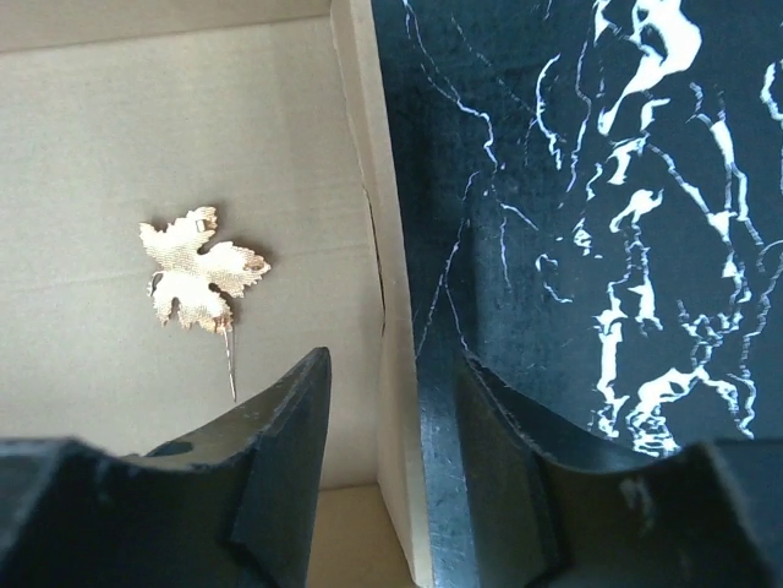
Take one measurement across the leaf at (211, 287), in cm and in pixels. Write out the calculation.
Physical size ≈ 4.7 cm
Opposite edges: (191, 211), (224, 333)
Size in pixels = √((224 − 191)² + (333 − 211)²) = 126 px
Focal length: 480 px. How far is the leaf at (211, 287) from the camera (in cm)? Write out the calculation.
Distance from the camera = focal length × physical size ÷ size in pixels = 480 × 4.7 ÷ 126 = 17.9 cm
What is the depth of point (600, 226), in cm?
18.6
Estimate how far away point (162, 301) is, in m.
0.180
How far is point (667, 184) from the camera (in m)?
0.185
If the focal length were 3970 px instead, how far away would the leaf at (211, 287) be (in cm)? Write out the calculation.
Distance from the camera = focal length × physical size ÷ size in pixels = 3970 × 4.7 ÷ 126 = 148.1 cm
